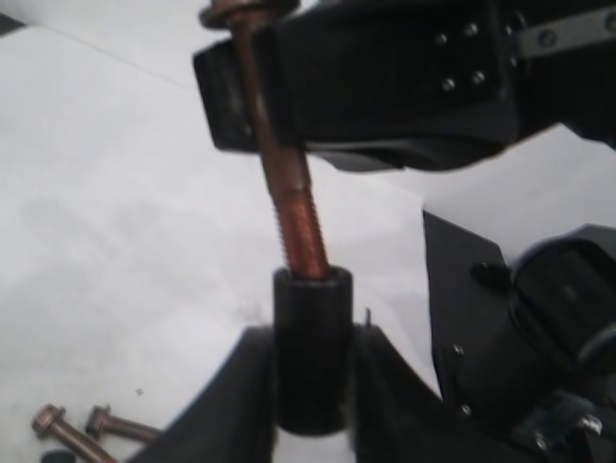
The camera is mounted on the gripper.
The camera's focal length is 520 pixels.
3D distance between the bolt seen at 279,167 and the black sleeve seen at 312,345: 3.8 cm
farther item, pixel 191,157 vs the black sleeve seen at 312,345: pixel 191,157
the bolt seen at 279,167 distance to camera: 11.1 cm
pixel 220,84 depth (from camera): 11.8 cm
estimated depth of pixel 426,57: 11.3 cm
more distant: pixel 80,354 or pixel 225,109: pixel 80,354
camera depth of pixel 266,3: 10.6 cm
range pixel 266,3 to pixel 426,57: 3.6 cm
